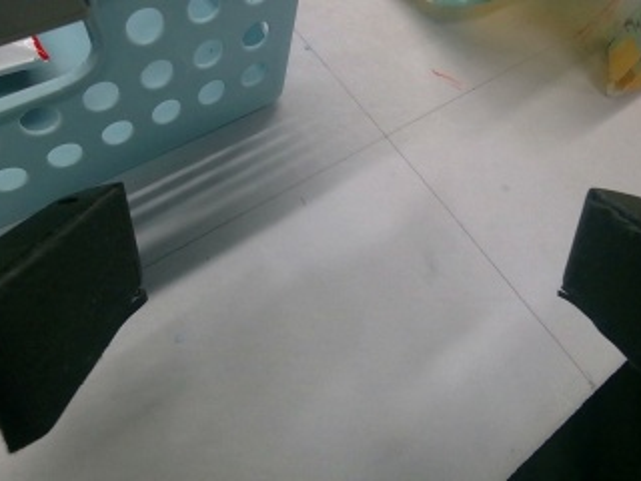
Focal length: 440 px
Say the depth of the spot at pixel column 63, row 389. (in centimeters) Reply in plain English.
The image puts the spot at pixel column 63, row 389 at a depth of 6.7 cm.
Which is farther away in this picture, the spot at pixel column 131, row 179 or the spot at pixel column 441, row 25? Reply in plain English.
From the camera's viewpoint, the farther of the spot at pixel column 131, row 179 and the spot at pixel column 441, row 25 is the spot at pixel column 441, row 25.
how far behind the spot at pixel column 41, row 113, depth-wise, is the spot at pixel column 195, row 311, in centimeters? Reply in plain English.
Relative to the camera, the spot at pixel column 195, row 311 is deeper than the spot at pixel column 41, row 113 by 2.3 cm.
distance from camera to the tabletop at column 329, row 331, in centimeters? Reply in plain English.
Measured from the camera, the tabletop at column 329, row 331 is 13.1 cm away.
Which of the spot at pixel column 637, row 73 or the spot at pixel column 147, row 185 is the shorter distance from the camera? Reply in plain English.
From the camera's viewpoint, the closer of the spot at pixel column 637, row 73 and the spot at pixel column 147, row 185 is the spot at pixel column 147, row 185.
